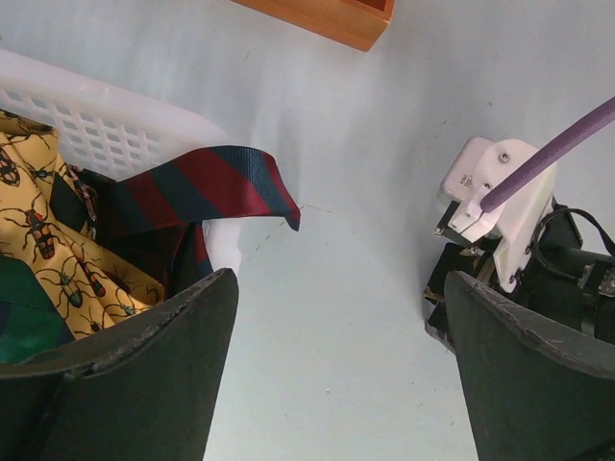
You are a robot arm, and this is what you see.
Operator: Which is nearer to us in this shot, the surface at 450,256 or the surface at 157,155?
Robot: the surface at 157,155
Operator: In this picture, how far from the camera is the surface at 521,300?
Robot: 229 millimetres
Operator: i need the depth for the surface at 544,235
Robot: 232 millimetres
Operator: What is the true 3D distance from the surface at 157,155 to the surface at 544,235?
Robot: 227 millimetres
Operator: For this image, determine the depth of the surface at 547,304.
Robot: 222 millimetres
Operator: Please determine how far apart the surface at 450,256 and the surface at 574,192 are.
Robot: 182 millimetres
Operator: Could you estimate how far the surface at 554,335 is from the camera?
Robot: 82 millimetres
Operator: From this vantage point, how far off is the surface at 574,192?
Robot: 396 millimetres
